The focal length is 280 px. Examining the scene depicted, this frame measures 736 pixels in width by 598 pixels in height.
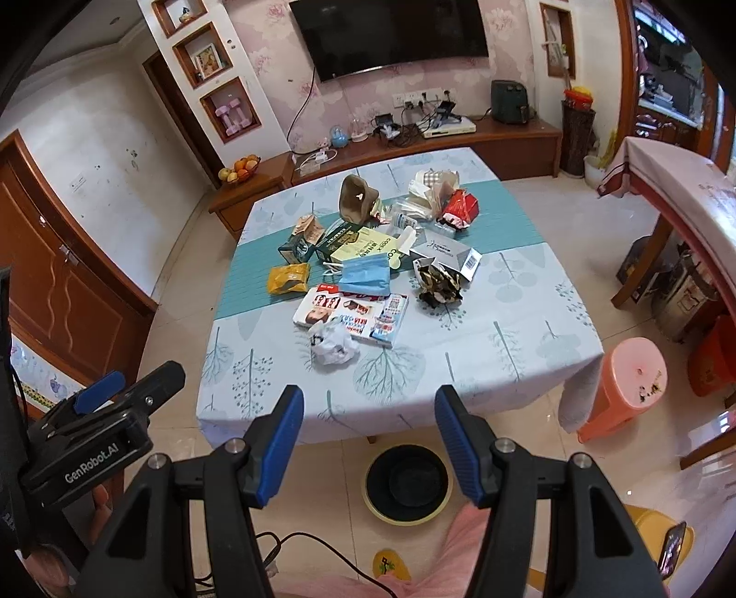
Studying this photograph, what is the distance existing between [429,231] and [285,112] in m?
1.65

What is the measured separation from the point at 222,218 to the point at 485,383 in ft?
5.42

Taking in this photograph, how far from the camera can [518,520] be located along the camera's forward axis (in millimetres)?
52

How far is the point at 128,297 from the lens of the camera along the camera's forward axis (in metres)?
1.64

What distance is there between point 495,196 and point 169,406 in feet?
5.90

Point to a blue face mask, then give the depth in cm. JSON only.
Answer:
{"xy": [365, 275], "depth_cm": 42.5}

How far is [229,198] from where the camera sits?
1.35 m

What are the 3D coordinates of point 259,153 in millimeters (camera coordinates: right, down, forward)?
(-715, -1065, 1507)

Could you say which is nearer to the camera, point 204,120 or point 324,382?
point 324,382

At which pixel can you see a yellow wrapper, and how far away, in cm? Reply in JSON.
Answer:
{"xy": [287, 279], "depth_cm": 47.9}

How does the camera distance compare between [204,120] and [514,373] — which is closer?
[514,373]

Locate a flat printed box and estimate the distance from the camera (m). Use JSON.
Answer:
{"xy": [351, 314], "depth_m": 0.427}

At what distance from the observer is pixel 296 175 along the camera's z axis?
150.0 cm

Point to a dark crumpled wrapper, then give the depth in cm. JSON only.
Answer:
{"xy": [439, 285], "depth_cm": 37.0}

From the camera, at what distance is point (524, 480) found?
0.07 meters

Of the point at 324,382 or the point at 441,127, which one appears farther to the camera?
the point at 441,127

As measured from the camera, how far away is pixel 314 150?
1667 millimetres

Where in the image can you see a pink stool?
(621,382)

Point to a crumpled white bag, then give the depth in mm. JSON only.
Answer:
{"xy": [332, 345], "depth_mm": 371}

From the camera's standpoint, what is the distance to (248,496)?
67mm

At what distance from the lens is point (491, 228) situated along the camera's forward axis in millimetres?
474

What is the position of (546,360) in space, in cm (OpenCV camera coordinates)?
(23.9, 5.9, 32.1)

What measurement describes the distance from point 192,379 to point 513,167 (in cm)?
236.2
